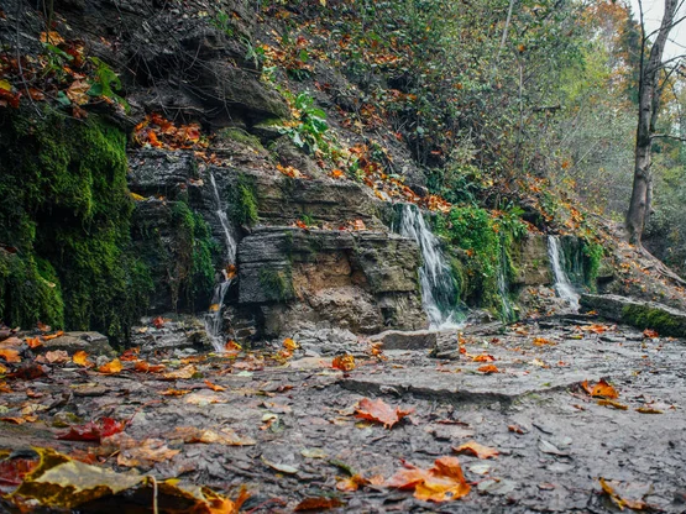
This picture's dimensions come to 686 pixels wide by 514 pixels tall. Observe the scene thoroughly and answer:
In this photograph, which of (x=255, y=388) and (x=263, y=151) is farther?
(x=263, y=151)

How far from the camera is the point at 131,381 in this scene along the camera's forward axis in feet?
9.97

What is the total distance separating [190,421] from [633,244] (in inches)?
624

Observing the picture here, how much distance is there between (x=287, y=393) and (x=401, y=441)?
0.98m

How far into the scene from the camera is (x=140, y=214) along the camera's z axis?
5219mm

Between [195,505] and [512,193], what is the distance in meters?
12.2

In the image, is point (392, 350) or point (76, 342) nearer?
point (76, 342)

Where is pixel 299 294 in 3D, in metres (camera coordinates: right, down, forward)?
(-0.53, 0.46, 5.90)

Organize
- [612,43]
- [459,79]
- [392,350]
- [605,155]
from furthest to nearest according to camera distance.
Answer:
[612,43], [605,155], [459,79], [392,350]

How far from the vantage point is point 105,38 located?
21.4 feet

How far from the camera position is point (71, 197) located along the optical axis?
4460mm

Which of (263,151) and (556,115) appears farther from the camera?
(556,115)

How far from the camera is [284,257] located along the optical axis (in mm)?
5831

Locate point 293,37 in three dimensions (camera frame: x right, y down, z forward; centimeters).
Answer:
(-124, -552, 1211)

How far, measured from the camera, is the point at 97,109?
4855mm

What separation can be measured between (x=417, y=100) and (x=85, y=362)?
34.6ft

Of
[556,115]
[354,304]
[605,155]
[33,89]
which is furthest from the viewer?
[605,155]

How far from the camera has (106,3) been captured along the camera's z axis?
22.2 ft

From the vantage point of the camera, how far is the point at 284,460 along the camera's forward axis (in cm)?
190

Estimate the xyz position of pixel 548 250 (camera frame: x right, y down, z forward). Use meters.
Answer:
(5.06, -0.17, 11.81)

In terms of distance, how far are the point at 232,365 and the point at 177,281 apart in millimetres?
1690

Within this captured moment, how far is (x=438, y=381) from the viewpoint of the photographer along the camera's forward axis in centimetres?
307

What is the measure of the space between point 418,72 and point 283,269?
8.80m
